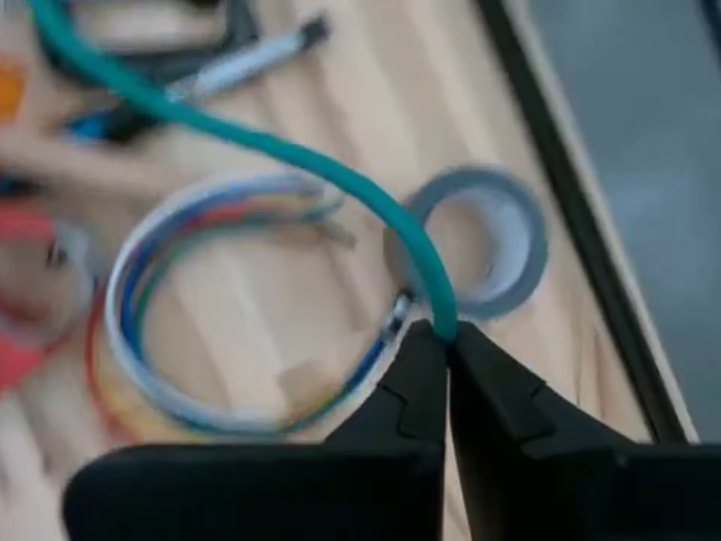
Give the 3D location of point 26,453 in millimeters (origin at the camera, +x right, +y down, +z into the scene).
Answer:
(-238, 131, 362)

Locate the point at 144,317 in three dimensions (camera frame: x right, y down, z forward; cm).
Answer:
(-16.0, 3.5, 37.2)

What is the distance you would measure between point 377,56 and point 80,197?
0.825 feet

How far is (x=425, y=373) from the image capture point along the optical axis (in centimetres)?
7.8

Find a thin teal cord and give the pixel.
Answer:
(262, 143)

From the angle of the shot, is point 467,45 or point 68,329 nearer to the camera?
point 68,329

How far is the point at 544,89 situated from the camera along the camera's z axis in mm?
397

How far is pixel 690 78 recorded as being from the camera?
1254mm

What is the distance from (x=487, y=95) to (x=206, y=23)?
23.2cm

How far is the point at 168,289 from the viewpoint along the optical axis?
37.4 centimetres

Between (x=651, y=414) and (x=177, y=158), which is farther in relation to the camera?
(x=651, y=414)

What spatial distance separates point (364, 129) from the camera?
0.394m

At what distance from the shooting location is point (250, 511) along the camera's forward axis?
3.6cm

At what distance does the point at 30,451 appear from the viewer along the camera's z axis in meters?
0.362

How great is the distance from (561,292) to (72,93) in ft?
1.363

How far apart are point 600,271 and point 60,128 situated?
16.72 inches

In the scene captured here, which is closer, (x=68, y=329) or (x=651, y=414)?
(x=68, y=329)

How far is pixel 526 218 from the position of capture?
1.090ft
